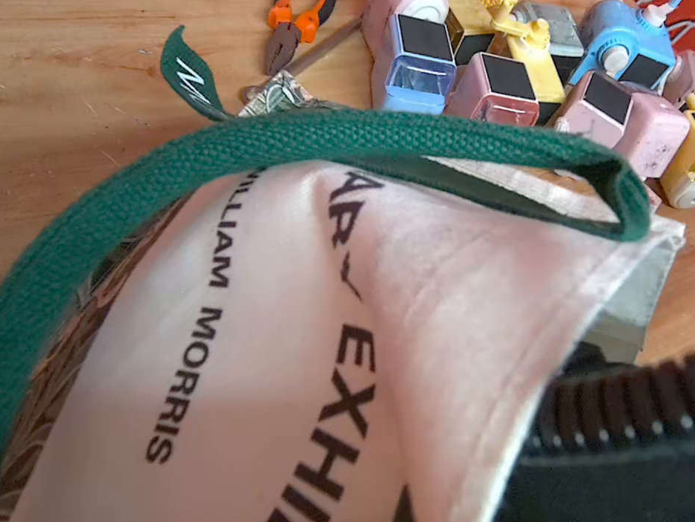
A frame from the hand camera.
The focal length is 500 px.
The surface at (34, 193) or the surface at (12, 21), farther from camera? surface at (12, 21)
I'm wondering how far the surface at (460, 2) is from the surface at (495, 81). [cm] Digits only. 13.7
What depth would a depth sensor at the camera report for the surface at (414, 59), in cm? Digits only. 39.6
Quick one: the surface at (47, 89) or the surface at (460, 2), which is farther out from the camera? surface at (460, 2)
